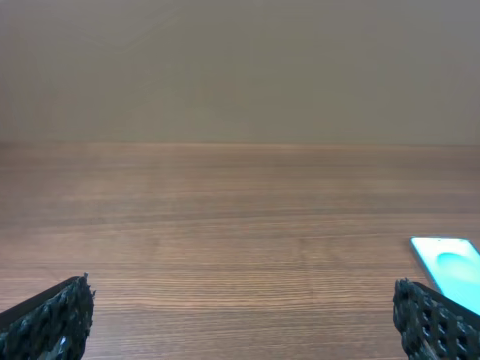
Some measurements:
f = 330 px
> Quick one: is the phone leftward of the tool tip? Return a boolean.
false
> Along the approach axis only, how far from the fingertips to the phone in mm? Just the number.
176
